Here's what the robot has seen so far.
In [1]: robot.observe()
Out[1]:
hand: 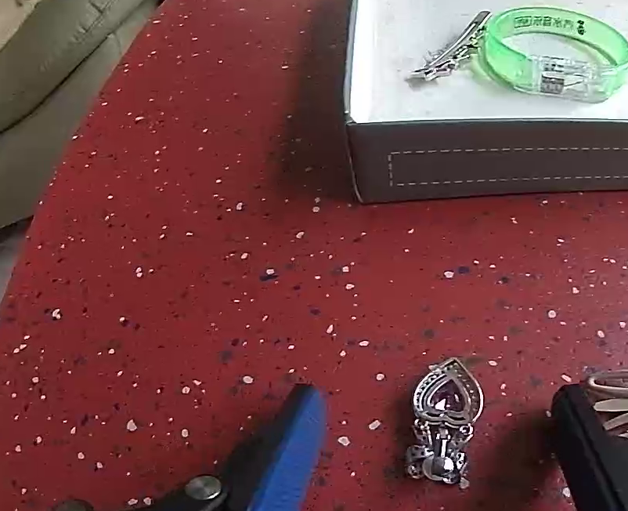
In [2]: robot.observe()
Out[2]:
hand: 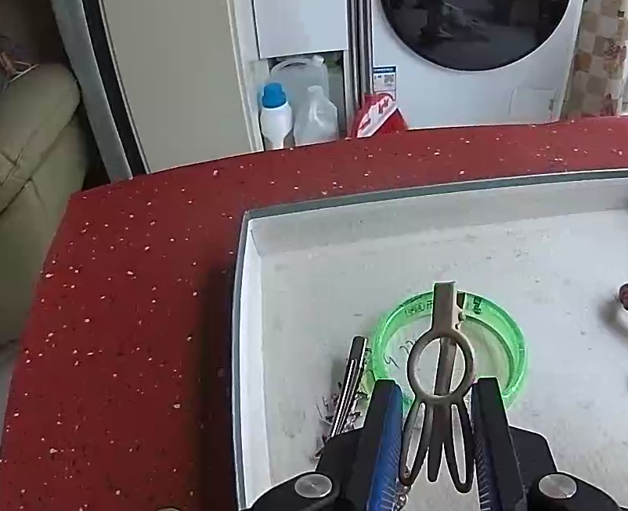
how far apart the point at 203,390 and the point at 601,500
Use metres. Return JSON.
{"estimate_m": 0.212}
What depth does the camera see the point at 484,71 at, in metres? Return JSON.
{"estimate_m": 1.177}
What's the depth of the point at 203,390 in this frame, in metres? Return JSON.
{"estimate_m": 0.244}
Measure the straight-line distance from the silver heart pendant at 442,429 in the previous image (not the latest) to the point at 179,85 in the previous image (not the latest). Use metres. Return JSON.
{"estimate_m": 0.237}
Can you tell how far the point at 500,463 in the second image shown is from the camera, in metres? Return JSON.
{"estimate_m": 0.079}
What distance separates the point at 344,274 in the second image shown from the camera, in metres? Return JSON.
{"estimate_m": 0.280}
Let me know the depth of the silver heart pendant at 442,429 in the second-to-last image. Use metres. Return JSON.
{"estimate_m": 0.106}
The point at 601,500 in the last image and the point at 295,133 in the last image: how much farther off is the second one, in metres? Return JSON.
{"estimate_m": 1.110}
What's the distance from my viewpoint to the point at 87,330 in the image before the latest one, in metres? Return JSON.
{"estimate_m": 0.167}
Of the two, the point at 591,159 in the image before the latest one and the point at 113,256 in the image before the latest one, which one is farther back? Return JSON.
{"estimate": "point at 113,256 in the image before the latest one"}
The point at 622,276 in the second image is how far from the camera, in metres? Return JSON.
{"estimate_m": 0.246}
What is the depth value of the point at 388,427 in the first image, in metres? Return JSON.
{"estimate_m": 0.122}
